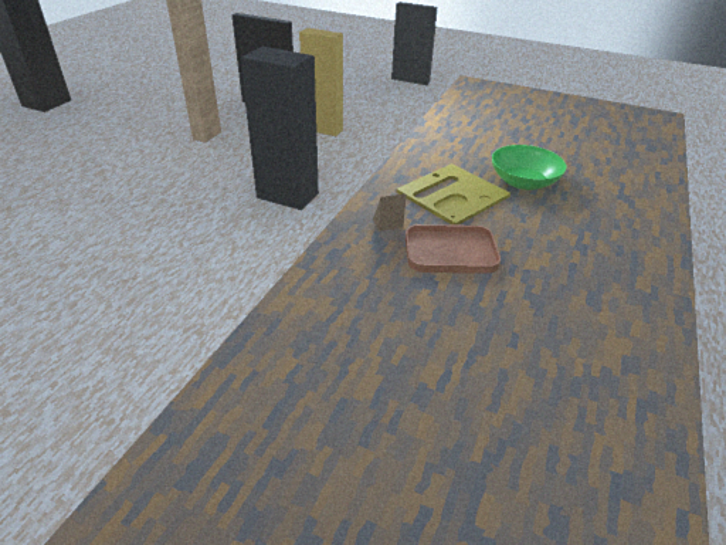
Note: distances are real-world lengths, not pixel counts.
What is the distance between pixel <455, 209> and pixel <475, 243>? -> 10.5 centimetres
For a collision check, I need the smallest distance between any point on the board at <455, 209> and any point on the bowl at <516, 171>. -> 2.0 centimetres
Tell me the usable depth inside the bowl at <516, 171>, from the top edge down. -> 4.0 centimetres
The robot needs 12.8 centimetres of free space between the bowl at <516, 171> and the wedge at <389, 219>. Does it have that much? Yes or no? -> yes
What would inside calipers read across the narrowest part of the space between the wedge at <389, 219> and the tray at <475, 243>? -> 2.1 centimetres
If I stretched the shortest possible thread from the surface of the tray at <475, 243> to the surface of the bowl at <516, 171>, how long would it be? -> 16.6 centimetres
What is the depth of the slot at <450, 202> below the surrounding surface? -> 0.7 centimetres
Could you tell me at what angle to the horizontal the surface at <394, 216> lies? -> 90 deg
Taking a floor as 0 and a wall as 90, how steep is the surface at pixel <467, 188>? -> 1 deg
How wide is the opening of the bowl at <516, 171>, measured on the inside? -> 15.0 centimetres
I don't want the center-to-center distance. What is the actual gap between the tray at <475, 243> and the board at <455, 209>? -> 1.7 centimetres
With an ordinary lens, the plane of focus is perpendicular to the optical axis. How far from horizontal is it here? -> 50 deg
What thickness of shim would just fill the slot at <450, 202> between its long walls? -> 4.0 centimetres
